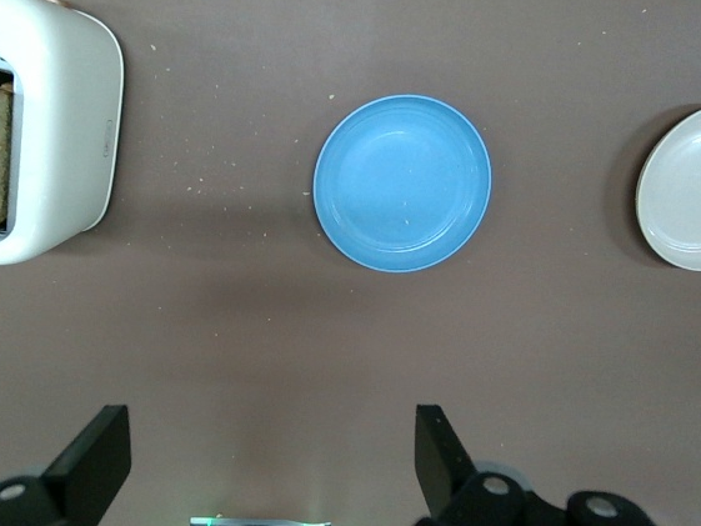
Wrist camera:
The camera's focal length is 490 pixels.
Sliding the white toaster straight sideways out of the frame, which way is the longer trip, left or right? Right
In the camera view, is neither 'the gripper is left of the white toaster' nor 'the white toaster is right of the gripper' false? No
